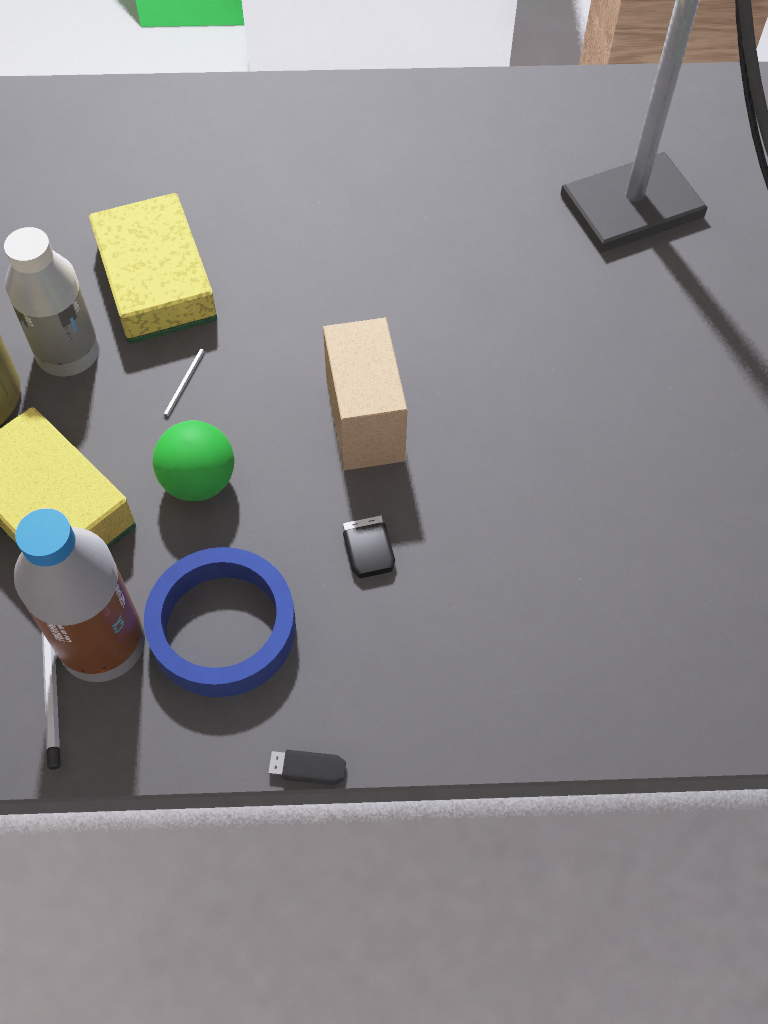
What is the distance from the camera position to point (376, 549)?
0.797 metres

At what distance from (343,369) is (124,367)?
0.191 meters

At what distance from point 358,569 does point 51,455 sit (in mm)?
227

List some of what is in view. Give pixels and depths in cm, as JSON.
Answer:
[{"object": "box", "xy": [365, 393], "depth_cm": 79.0}, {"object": "plug", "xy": [368, 547], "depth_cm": 79.7}]

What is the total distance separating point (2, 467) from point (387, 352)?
0.912 ft

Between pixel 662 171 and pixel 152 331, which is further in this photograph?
pixel 662 171

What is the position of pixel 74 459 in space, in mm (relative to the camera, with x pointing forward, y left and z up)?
(795, 214, 36)

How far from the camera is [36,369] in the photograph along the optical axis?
2.892 feet

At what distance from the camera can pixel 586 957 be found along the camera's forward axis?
1.440 meters

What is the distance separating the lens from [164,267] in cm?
88.6

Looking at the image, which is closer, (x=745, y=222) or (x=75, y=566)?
(x=75, y=566)

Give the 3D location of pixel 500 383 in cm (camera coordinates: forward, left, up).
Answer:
(87.8, -8.9, 9.8)

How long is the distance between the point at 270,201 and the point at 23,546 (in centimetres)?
44.9

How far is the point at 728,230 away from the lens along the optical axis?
954mm

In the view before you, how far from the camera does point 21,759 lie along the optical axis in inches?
28.86

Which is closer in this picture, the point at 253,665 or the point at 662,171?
the point at 253,665

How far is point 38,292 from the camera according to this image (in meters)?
0.800

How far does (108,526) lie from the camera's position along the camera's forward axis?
2.578ft
